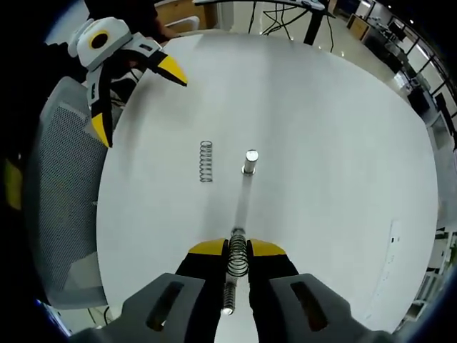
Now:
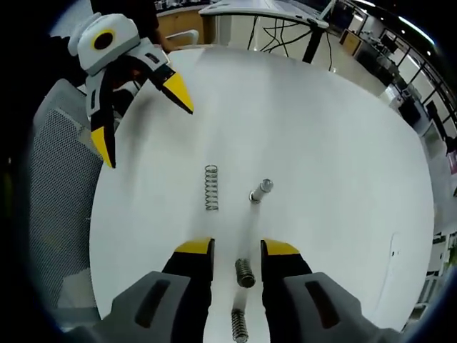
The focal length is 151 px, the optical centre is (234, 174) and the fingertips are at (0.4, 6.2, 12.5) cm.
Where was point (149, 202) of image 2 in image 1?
[149, 177]
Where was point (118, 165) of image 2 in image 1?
[119, 146]
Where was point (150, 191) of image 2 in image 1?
[150, 167]
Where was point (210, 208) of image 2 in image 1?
[204, 180]
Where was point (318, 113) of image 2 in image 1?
[316, 93]
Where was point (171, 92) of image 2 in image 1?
[165, 70]
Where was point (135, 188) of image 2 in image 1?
[136, 165]
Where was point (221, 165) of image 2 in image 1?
[215, 140]
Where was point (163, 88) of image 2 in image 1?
[158, 69]
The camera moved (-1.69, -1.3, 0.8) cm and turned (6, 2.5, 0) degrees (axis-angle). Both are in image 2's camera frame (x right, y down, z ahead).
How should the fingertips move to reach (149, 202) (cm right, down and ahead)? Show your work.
In image 1: (149, 177)
Lens distortion: significant, but it mostly cancels in the depth
With the camera's turn undone = (149, 177) rotated by (-6, -2.5, 0) degrees = (139, 193)
Shift in x = 139 - 149 = -10 px
Pixels from centre = 139 - 234 = -95 px
Depth = (focal length · move right - pixels from centre · move ahead) / shift = (151 · (-1.69) - (-95) · 0.8) / (-10) = (-255.19 - (-76)) / (-10) = -179.19 / (-10) = 17.9 cm
Right of the camera ≈ -11.4 cm
Down from the camera ≈ 3.8 cm
From the fingertips = (right, down, depth) - fingertips = (-11.4, 3.8, 17.9) - (0.4, 6.2, 12.5) = (-11.8, -2.4, 5.4) cm
Between the fingers? no
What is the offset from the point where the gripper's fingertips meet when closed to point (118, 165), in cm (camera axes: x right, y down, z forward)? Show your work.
In image 1: (119, 146)
Lens distortion: too large to triangulate
Depth by eye ≈ 18.8 cm
Right of the camera ≈ -18.2 cm
Down from the camera ≈ -1.4 cm
From the fingertips = (right, down, depth) - fingertips = (-18.2, -1.4, 18.8) - (0.4, 6.2, 12.5) = (-18.6, -7.6, 6.3) cm
Between the fingers? no
